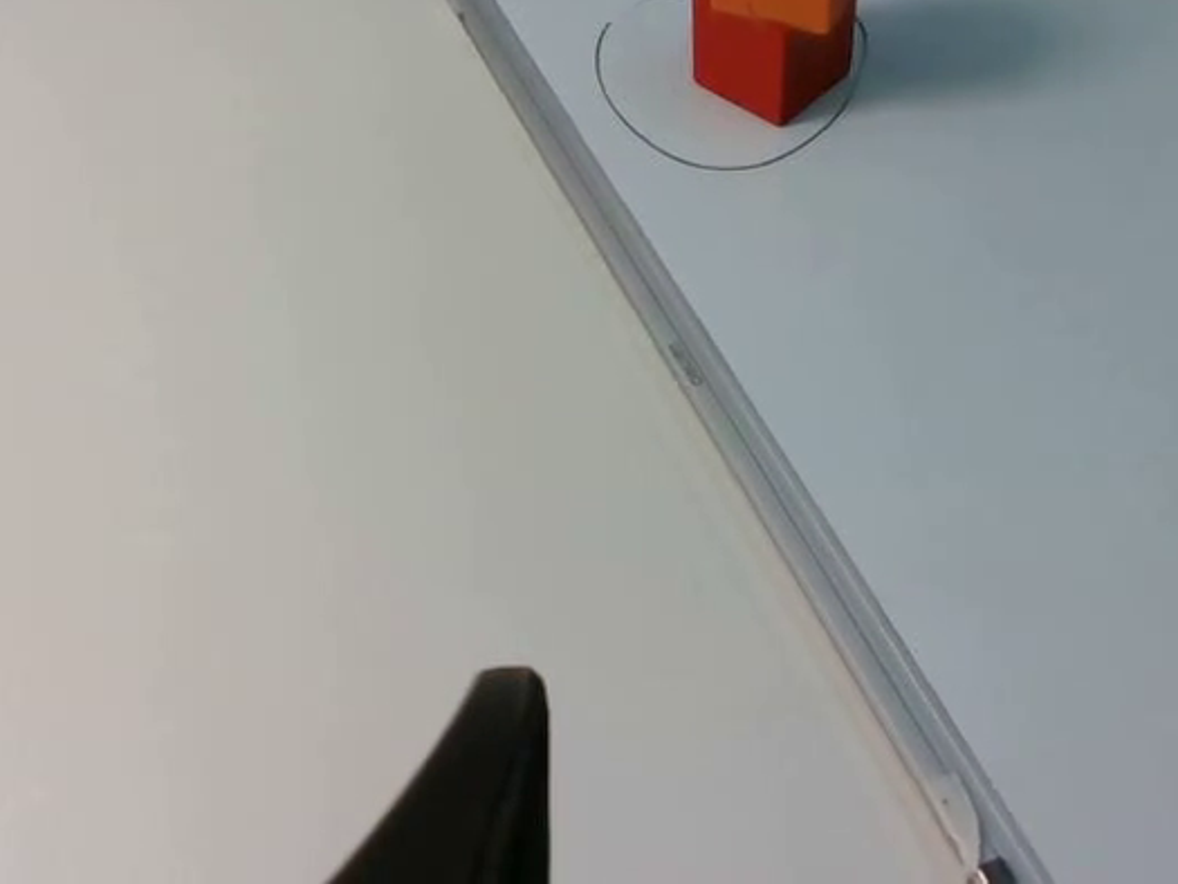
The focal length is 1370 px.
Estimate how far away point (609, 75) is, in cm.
62.0
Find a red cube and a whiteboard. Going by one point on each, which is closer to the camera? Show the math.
Red cube: at (768, 66), depth ≈ 56.8 cm
Whiteboard: at (1013, 312), depth ≈ 51.3 cm
Compare the depths: 51.3 < 56.8
Closer to the camera: whiteboard
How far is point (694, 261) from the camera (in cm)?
53.9
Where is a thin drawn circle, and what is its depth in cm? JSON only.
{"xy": [862, 37], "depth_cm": 62.9}
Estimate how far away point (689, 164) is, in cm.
57.8
